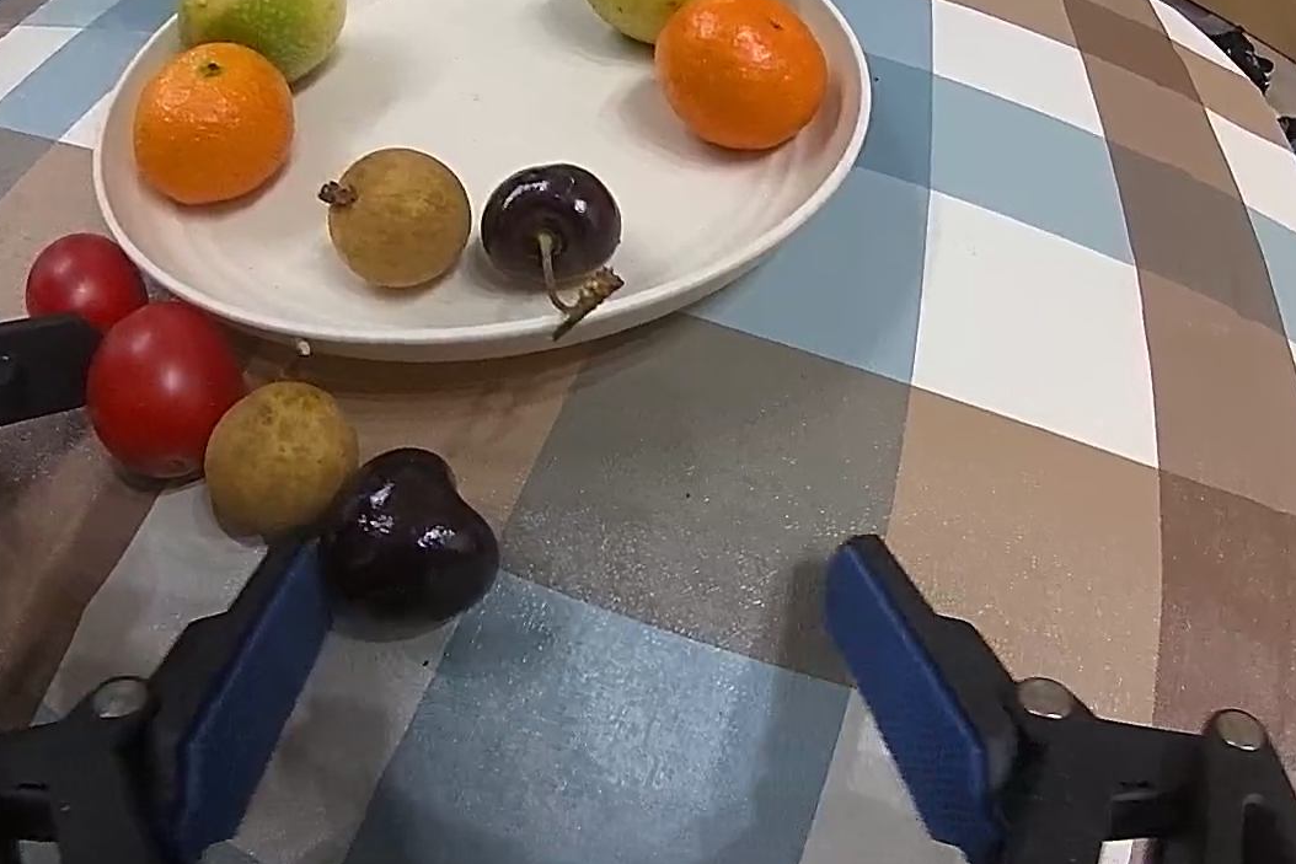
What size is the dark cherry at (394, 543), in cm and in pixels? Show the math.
Actual span ≈ 2.9 cm
Edge pixels: (351, 480), (447, 621)
Apparent span = √((447 - 351)² + (621 - 480)²) = 171 px
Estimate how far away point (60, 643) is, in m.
0.121
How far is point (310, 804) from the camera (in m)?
0.108
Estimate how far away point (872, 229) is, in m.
0.188
